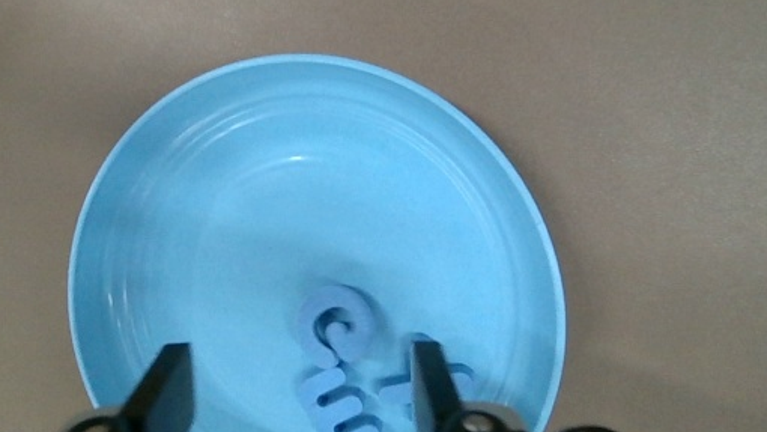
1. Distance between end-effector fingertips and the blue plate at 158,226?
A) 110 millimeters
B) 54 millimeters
A
